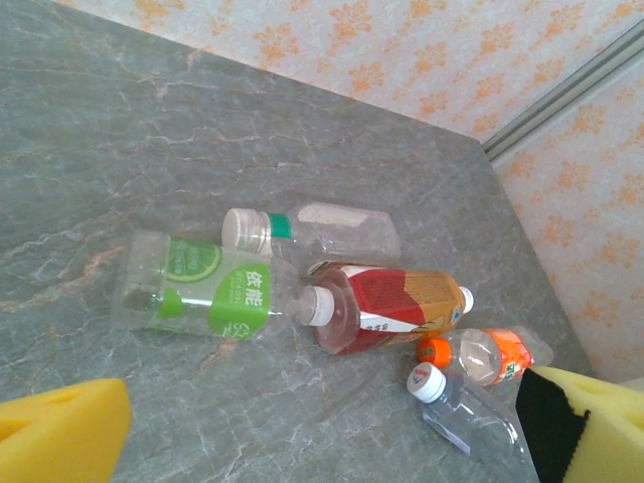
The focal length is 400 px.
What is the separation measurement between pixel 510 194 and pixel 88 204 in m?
0.71

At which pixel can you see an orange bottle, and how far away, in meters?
(488,354), 0.391 meters

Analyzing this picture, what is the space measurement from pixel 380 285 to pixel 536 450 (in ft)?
0.81

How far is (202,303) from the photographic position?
253mm

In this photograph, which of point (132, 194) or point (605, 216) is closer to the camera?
point (132, 194)

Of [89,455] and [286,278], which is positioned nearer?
[89,455]

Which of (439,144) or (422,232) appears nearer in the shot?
(422,232)

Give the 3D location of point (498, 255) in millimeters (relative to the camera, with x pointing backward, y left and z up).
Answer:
(-592, -272, -19)

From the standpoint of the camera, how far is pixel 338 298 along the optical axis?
0.32m

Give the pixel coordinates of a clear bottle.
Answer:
(458, 408)

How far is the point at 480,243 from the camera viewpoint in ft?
1.90

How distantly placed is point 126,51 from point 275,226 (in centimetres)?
24.6

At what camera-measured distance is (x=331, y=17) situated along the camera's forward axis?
46.4cm

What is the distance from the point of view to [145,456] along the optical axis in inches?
9.60

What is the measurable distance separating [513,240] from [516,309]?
13.9cm

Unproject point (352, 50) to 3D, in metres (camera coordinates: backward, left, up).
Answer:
(-0.512, -0.046, 0.249)

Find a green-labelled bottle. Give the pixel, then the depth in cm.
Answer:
[202, 288], 25.6 cm

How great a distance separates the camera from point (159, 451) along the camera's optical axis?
24.9cm

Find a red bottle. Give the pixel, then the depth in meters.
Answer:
(387, 307), 0.322 meters

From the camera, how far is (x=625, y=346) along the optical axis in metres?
0.59

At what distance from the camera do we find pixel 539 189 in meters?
0.71
